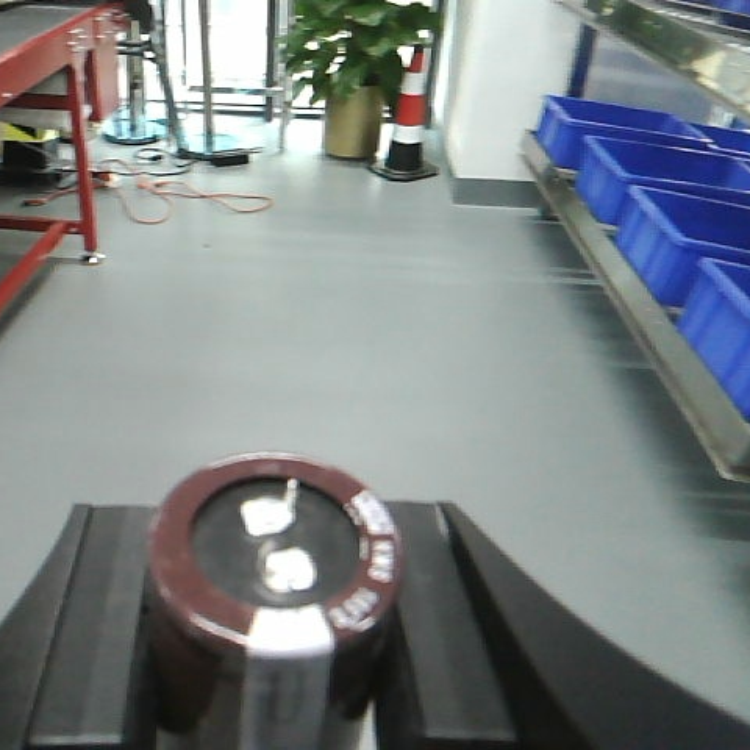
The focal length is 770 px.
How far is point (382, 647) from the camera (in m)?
0.094
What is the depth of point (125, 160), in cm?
355.3
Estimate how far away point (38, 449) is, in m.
1.829
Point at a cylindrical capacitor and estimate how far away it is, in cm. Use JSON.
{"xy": [274, 553], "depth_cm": 9.4}
